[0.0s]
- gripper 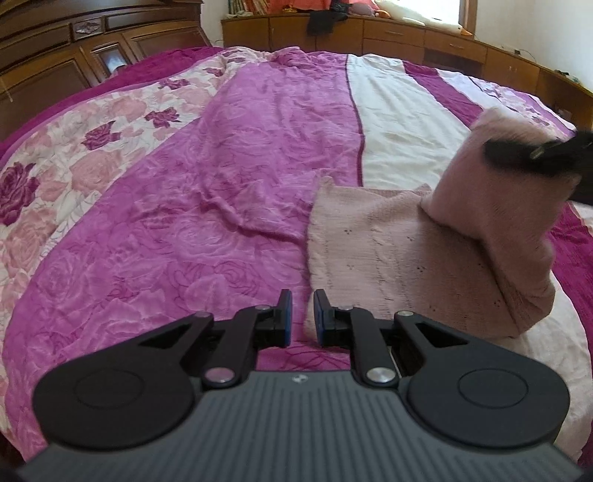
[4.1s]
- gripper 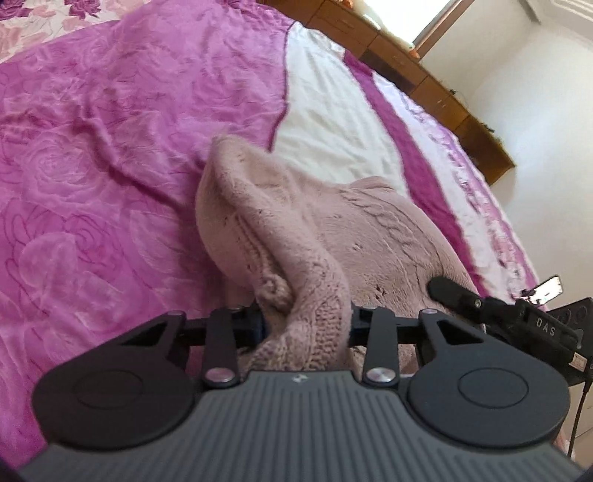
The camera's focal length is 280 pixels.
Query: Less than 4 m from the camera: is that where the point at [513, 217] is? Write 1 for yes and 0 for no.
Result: 1
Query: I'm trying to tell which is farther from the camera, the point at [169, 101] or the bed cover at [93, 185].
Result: It would be the point at [169, 101].
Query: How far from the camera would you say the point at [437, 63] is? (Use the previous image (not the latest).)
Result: About 1.840 m from the camera.
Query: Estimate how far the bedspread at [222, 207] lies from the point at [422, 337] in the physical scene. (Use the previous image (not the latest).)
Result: About 0.313 m.
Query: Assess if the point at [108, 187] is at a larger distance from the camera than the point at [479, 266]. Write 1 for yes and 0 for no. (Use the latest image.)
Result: 0
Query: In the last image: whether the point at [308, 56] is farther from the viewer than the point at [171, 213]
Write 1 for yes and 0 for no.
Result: 1
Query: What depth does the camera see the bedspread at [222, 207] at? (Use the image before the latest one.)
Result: Depth: 0.348 m.
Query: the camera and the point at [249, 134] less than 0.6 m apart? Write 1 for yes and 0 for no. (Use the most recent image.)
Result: 1
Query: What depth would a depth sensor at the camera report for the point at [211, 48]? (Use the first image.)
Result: Depth: 1.166 m.
